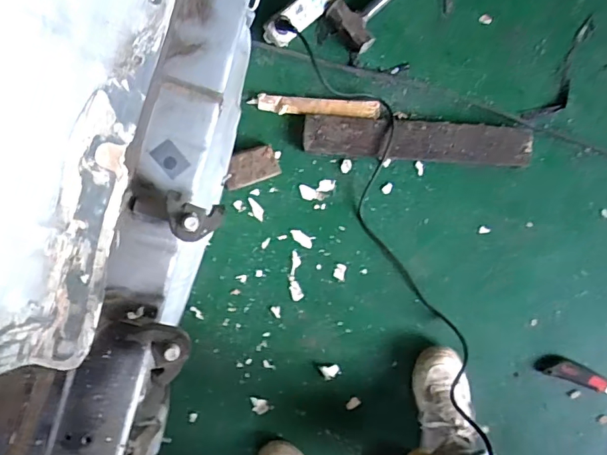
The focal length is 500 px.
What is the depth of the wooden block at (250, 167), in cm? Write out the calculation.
Edge pixels: (225, 182), (279, 163)
Real span ≈ 11.3 cm
Apparent span = √((279 - 225)² + (182 - 163)²) = 57 px
Distance from the camera = focal length · real span / apparent span = 500 · 11.3 / 57 = 99.1 cm
